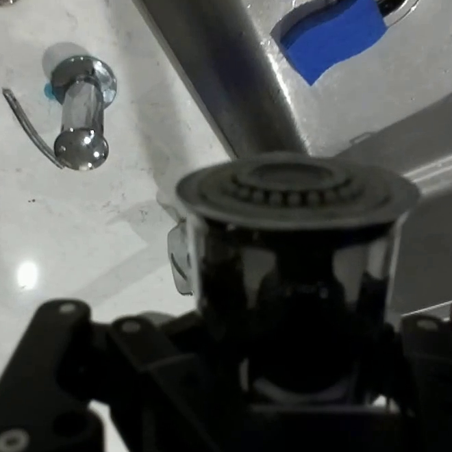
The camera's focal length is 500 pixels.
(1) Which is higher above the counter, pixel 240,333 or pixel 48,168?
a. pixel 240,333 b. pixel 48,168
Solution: a
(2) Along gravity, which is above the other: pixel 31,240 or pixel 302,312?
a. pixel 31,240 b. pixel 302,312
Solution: b
